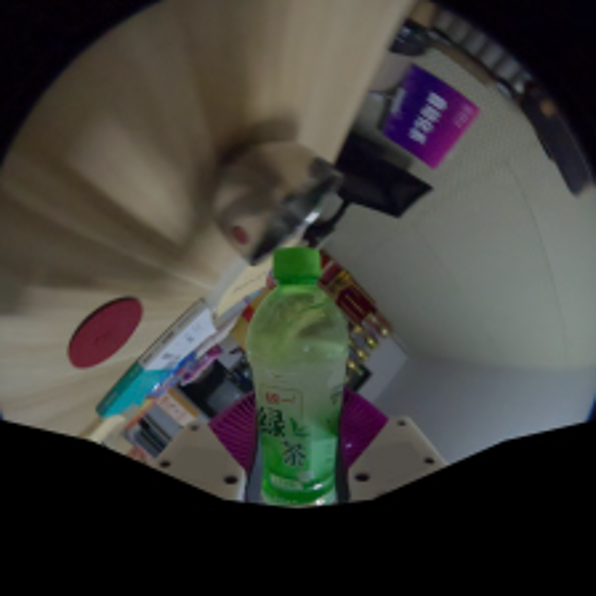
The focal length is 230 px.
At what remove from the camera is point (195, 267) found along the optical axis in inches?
8.69

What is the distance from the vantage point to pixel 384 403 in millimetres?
3206

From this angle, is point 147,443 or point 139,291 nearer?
point 139,291

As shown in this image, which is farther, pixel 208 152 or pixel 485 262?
pixel 485 262

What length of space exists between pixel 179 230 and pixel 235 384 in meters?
3.49

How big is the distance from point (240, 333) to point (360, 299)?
2.81 m

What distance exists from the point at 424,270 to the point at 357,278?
1296 millimetres

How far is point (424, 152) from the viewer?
102.6 centimetres

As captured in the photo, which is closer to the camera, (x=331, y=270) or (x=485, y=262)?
(x=485, y=262)

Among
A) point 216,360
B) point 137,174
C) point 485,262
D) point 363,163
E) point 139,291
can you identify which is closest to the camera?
point 137,174

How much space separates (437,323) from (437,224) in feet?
4.40

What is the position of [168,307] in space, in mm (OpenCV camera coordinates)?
(-148, 12, 234)

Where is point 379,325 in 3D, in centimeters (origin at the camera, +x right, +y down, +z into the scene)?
(121.8, 44.7, 340.1)

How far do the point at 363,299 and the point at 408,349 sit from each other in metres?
1.24

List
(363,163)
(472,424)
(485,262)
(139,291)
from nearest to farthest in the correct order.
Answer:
1. (139,291)
2. (363,163)
3. (485,262)
4. (472,424)

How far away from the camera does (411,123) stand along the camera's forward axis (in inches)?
35.96

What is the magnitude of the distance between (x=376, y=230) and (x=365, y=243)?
313mm

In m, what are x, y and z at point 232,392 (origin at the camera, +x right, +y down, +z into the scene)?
(-1.018, 1.462, 3.240)

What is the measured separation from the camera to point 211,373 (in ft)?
10.59

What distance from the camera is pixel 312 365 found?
103 millimetres

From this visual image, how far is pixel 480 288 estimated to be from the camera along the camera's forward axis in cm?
144.2

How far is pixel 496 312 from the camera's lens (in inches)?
55.36

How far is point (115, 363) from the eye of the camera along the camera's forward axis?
20.2cm
